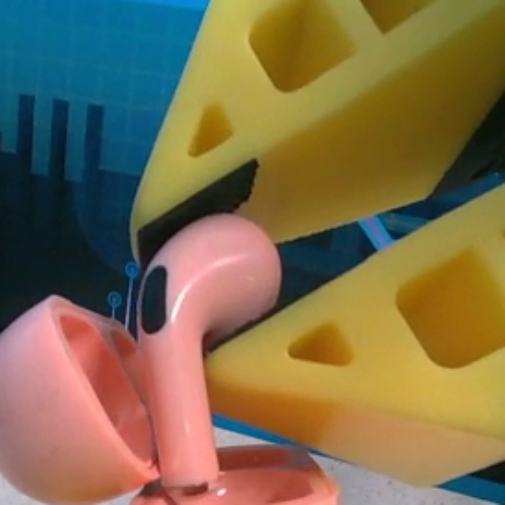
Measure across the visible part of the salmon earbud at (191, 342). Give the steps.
True size: about 2.8 cm
Endpoints: (156, 451), (235, 213)
Size in the image = sqrt((235 - 156)^2 + (451 - 213)^2) = 251 px
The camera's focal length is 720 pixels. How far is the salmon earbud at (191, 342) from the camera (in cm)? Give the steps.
Distance = focal length * true size / size in the image = 720 * 2.8 / 251 = 8.0 cm
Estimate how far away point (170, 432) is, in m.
0.072
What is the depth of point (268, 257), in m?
0.081
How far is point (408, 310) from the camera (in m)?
0.077
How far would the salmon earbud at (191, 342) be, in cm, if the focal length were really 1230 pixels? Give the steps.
Distance = focal length * true size / size in the image = 1230 * 2.8 / 251 = 13.7 cm
